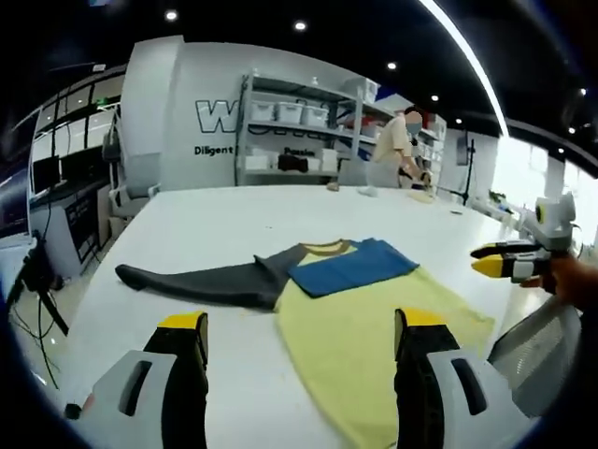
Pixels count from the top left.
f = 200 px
Q: how much further back is the person at [397, 150] compared to the blue sleeve at [350, 265]
[mm] Roughly is fine. Leave out the unit.
A: 1009
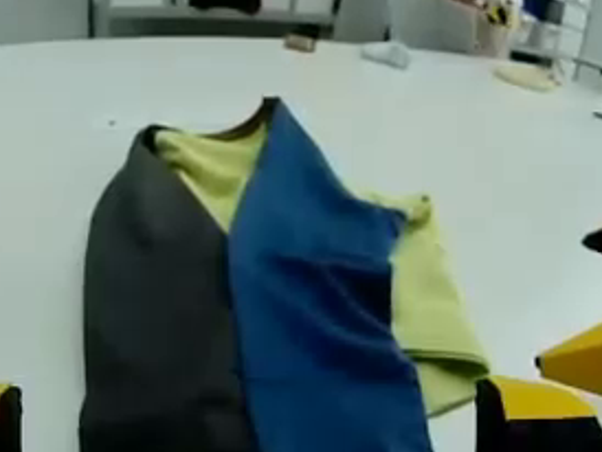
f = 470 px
Q: how much further back is the point at [411, 66] compared to the garment at [260, 336]
[mm] Roughly is fine. Leave out the unit.
A: 882
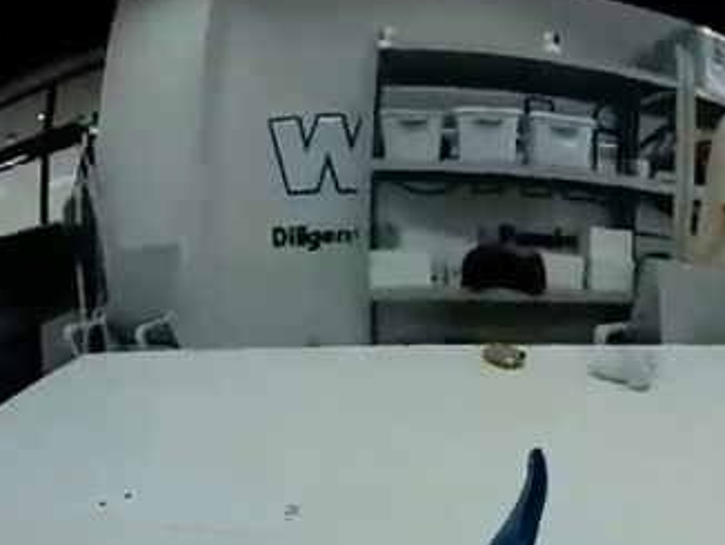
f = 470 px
Q: how much further back is the point at [361, 107] compared to the point at [172, 534]
[mm] Roughly is fine. Leave out the unit.
A: 2141
